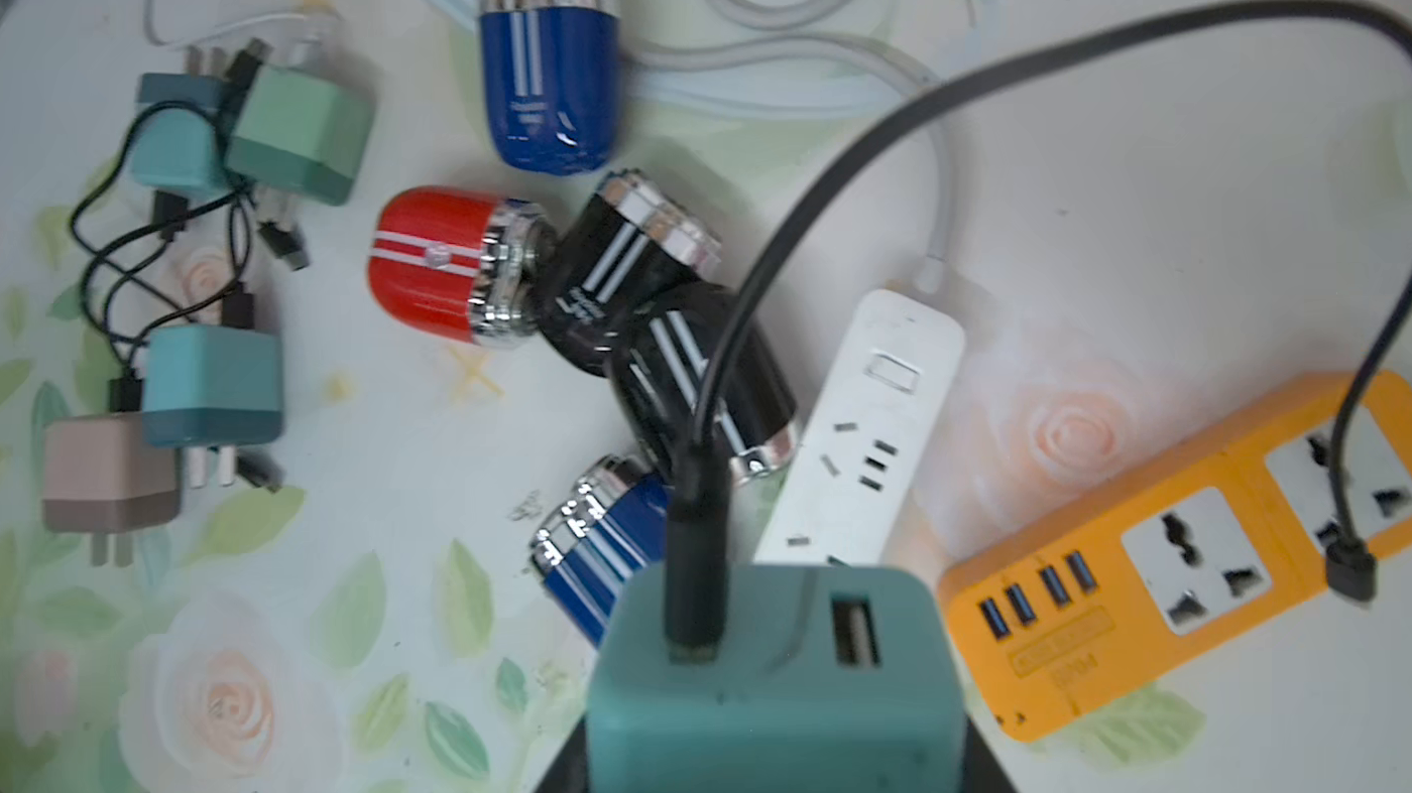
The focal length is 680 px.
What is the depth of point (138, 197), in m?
0.325
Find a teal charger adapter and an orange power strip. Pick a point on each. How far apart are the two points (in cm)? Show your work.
Teal charger adapter: pixel (778, 762), depth ≈ 6.9 cm
Orange power strip: pixel (1161, 564), depth ≈ 22.0 cm
Difference across the image ≈ 12.9 cm
Depth difference = 22.0 - 6.9 = 15.1 cm
Total distance = √(difference across the image² + depth difference²) = √(12.9² + 15.1²) = 19.9 cm
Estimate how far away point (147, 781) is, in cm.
30.1
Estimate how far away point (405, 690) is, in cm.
28.7
